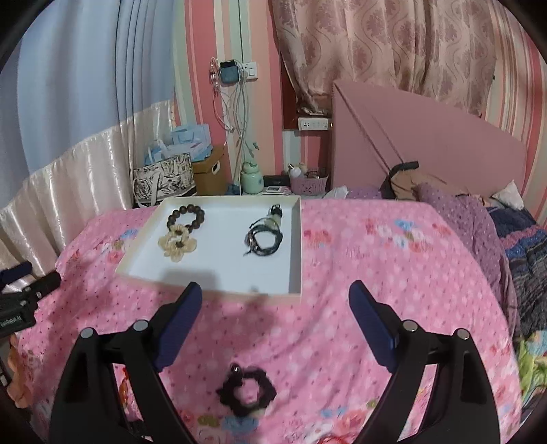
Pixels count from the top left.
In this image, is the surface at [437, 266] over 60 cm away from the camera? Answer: no
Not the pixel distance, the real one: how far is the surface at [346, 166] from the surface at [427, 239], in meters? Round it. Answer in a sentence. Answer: The 3D distance between the surface at [346, 166] and the surface at [427, 239] comes to 0.64 m.
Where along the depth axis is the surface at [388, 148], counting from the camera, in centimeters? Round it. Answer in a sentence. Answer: The surface at [388, 148] sits 87 cm from the camera.
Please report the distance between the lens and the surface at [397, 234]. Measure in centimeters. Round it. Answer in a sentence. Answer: Seen from the camera, the surface at [397, 234] lies at a depth of 37 cm.
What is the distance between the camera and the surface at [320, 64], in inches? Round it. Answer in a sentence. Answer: From the lens, the surface at [320, 64] is about 29 in away.
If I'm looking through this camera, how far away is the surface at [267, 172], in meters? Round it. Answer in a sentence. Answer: From the viewpoint of this photo, the surface at [267, 172] is 1.13 m away.
